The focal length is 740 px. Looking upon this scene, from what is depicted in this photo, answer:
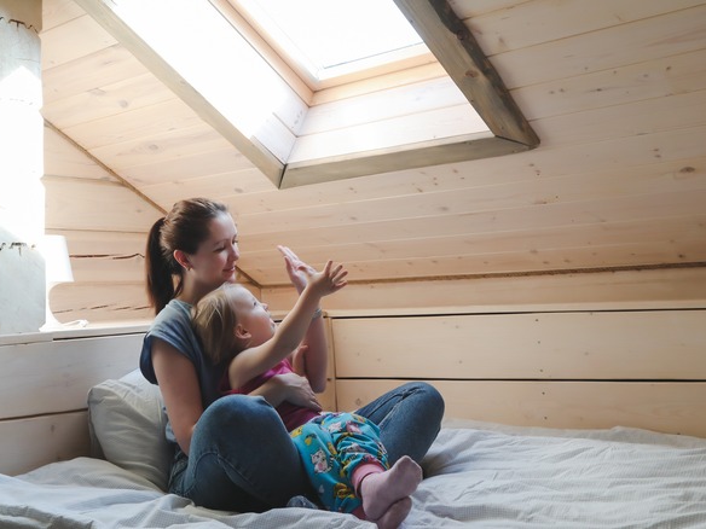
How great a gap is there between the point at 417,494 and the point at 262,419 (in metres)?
0.35

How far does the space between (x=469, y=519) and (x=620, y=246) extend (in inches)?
44.0

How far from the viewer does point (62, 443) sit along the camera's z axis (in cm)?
170

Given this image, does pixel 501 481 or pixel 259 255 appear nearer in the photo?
pixel 501 481

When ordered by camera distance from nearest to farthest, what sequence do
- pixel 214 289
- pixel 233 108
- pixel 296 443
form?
pixel 296 443, pixel 214 289, pixel 233 108

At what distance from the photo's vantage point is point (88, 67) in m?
2.07

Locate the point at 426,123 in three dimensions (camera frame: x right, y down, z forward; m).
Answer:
(0.20, -0.38, 1.98)

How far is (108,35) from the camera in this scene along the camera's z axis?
1.94 m

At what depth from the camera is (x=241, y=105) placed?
6.78ft

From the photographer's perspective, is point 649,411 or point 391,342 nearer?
point 649,411

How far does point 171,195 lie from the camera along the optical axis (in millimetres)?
2560

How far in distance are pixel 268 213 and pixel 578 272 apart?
1.01 meters

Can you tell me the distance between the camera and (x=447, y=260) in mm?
2400

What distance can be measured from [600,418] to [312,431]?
1144mm

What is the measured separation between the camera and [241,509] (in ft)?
4.36

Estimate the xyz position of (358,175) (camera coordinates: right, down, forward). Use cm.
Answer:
(2, -25, 210)

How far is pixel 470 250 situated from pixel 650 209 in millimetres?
563

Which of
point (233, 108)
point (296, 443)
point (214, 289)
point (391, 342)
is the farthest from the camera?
point (391, 342)

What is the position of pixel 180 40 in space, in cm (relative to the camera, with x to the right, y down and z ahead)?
(-46, -60, 194)

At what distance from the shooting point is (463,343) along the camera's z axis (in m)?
2.34

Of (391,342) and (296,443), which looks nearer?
(296,443)

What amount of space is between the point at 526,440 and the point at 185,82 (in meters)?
1.26

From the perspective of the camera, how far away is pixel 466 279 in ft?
8.08
